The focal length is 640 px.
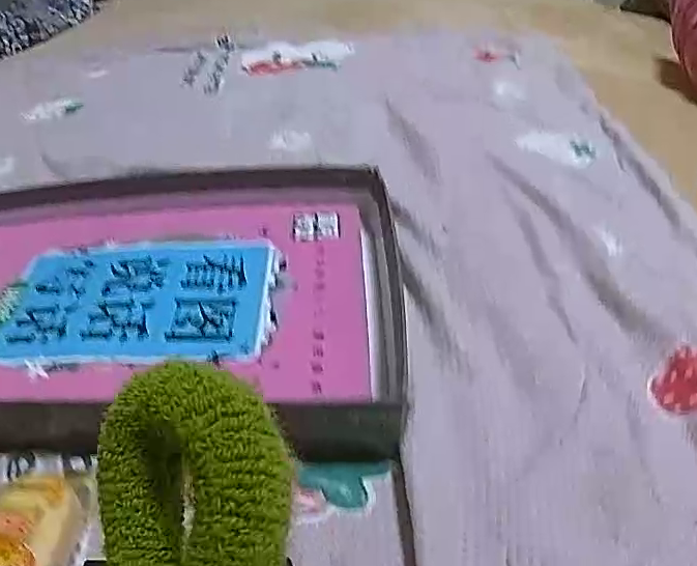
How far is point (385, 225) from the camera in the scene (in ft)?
1.303

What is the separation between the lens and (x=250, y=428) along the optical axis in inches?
3.81

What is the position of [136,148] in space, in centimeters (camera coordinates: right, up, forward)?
(-18.1, 12.4, 53.5)

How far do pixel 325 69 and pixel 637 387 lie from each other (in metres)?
0.541

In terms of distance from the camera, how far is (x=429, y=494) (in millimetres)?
248

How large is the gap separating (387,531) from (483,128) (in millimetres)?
426

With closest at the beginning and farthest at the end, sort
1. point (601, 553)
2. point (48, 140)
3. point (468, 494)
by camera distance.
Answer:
point (601, 553), point (468, 494), point (48, 140)

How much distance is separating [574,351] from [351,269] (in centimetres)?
14.1

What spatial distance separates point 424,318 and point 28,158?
412 mm

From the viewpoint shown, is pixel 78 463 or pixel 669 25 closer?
pixel 78 463

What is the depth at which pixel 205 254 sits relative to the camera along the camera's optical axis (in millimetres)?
407

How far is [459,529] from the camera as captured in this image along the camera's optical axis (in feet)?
0.766

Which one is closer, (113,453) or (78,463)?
(113,453)

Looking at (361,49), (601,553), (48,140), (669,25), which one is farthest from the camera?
(669,25)

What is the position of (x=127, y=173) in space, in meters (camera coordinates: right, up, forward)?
(-0.173, 0.093, 0.490)

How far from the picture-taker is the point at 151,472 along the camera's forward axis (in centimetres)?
9.9

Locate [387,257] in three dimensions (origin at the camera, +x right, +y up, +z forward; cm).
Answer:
(2.3, 1.5, 37.7)

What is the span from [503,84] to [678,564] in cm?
58.0

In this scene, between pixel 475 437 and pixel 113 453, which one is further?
pixel 475 437

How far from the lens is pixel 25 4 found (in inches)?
50.17

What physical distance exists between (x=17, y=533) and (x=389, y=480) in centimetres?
15.7

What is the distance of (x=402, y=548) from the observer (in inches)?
9.13

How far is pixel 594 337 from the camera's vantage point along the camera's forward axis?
34.2 cm
